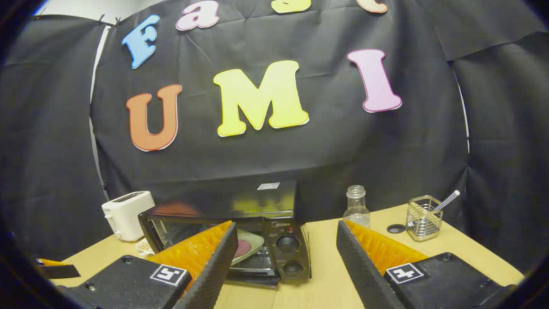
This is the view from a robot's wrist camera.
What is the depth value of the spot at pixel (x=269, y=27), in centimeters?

~71.1 centimetres.

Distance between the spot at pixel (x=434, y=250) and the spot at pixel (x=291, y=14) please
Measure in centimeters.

~109.2 centimetres.

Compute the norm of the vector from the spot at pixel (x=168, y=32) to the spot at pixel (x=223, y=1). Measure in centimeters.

~32.8 centimetres.

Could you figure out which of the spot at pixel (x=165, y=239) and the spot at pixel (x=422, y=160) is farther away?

The spot at pixel (x=422, y=160).

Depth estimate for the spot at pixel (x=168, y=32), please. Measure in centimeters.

~73.3 centimetres.

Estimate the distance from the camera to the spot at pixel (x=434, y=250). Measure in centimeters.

~30.6 centimetres.

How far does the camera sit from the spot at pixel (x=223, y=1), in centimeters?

~71.0 centimetres.

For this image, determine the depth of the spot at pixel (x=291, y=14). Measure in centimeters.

~69.3 centimetres.

